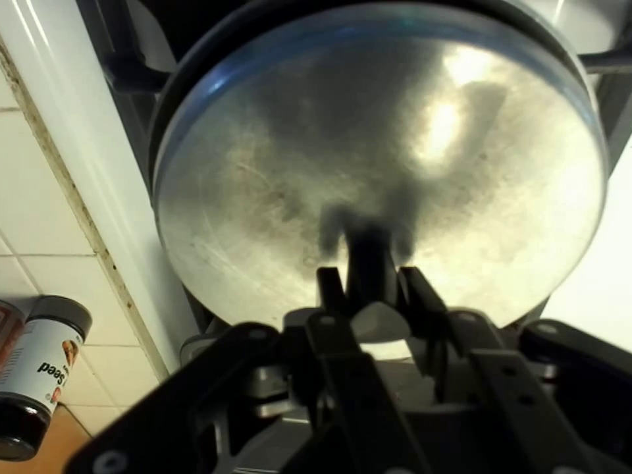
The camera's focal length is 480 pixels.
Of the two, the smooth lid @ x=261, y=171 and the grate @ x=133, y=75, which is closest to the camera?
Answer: the smooth lid
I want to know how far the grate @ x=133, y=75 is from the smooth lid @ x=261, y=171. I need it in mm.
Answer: 117 mm
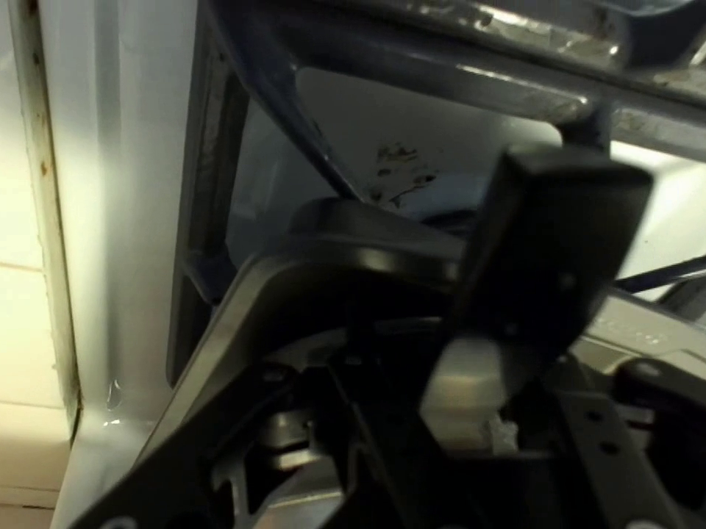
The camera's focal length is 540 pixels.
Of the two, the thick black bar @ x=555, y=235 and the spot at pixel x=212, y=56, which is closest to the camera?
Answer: the thick black bar @ x=555, y=235
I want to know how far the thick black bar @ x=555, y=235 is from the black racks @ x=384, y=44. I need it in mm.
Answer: 99 mm
